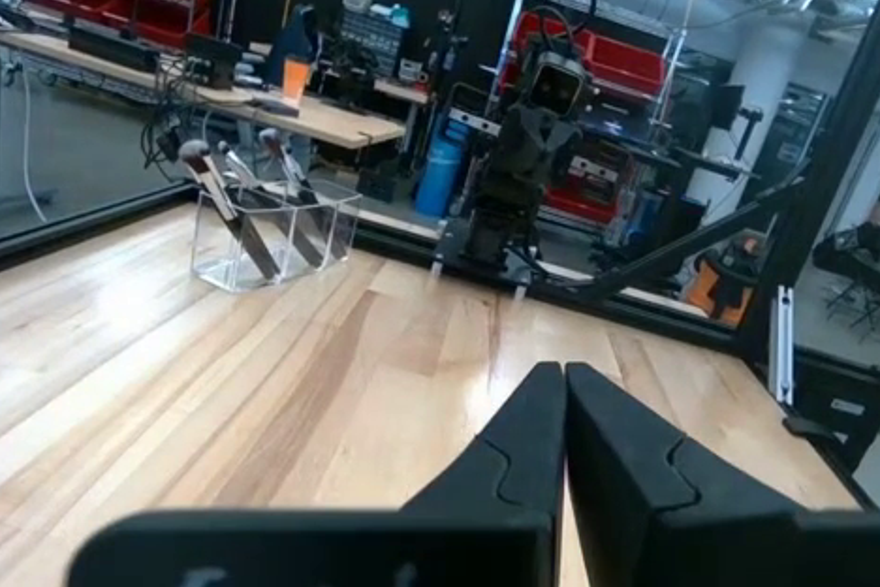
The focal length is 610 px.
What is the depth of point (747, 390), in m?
0.702
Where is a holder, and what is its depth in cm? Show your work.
Pixel: (290, 236)
Endpoints: (270, 186), (282, 283)
Size in pixels = √((282 − 270)² + (283 − 186)²) = 98 px
True size ≈ 9.6 cm
Depth = focal length × true size / size in pixels = 610 × 9.6 / 98 = 59.8 cm
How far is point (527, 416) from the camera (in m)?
0.082
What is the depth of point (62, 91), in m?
3.961
